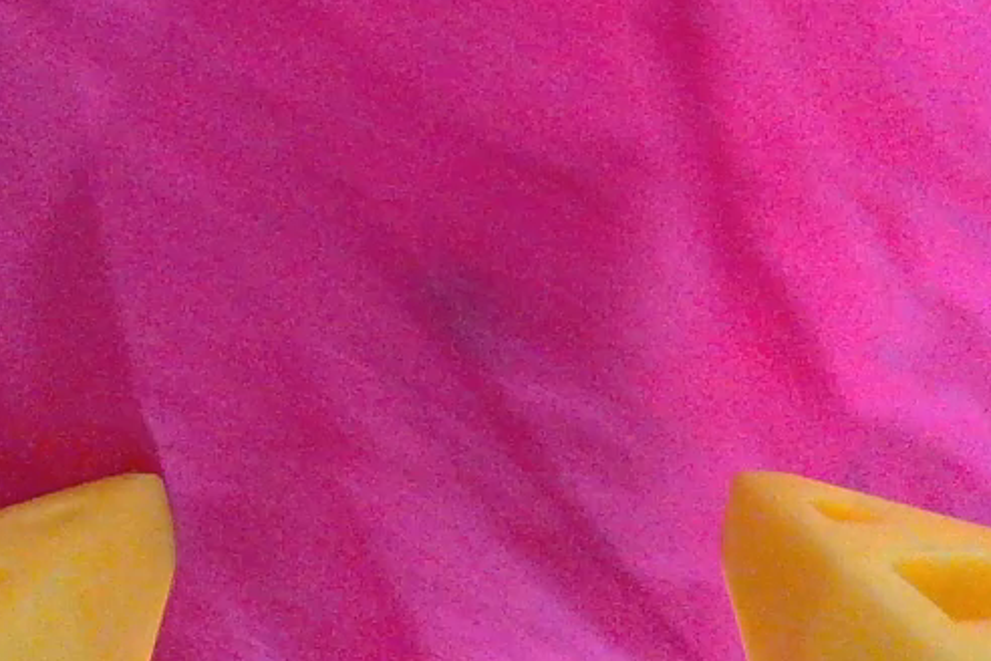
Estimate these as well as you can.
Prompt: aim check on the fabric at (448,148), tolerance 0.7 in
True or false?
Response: false

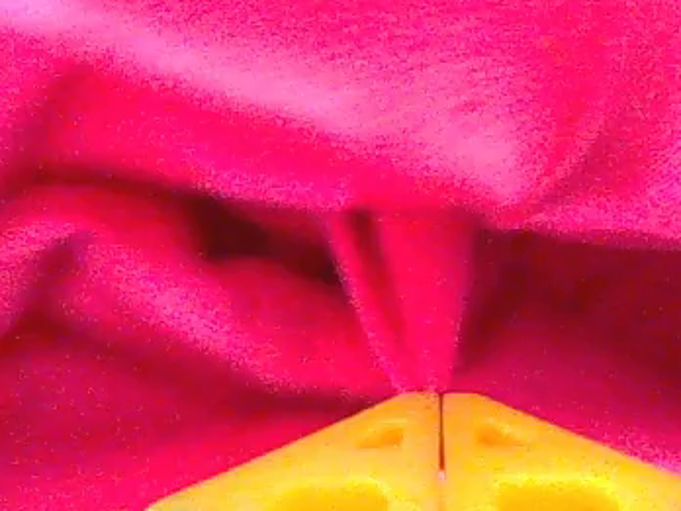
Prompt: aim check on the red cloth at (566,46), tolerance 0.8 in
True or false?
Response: false

